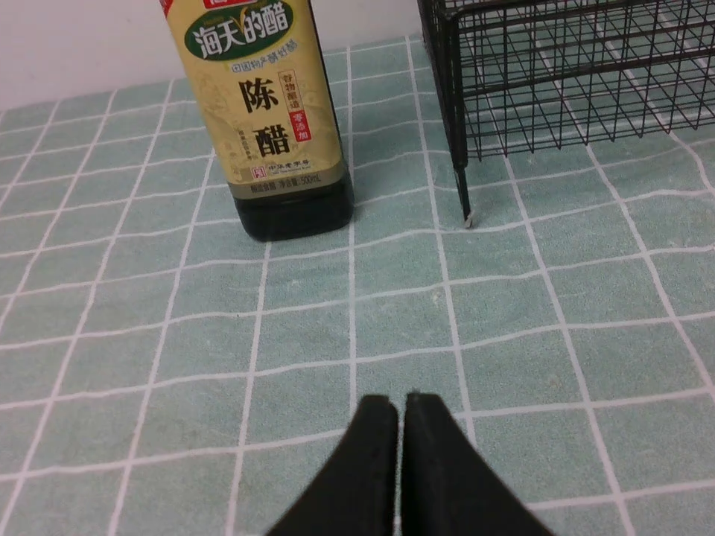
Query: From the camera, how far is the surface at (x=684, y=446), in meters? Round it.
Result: Around 0.25 m.
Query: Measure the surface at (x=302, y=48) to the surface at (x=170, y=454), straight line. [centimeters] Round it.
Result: roughly 18 cm
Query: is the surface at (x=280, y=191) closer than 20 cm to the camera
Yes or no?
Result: no
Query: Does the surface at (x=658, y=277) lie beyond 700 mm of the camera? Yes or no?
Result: no
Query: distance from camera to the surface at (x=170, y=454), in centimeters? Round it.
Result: Looks like 28 cm.
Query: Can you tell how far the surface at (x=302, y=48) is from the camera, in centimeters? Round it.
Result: Somewhere near 30 cm.
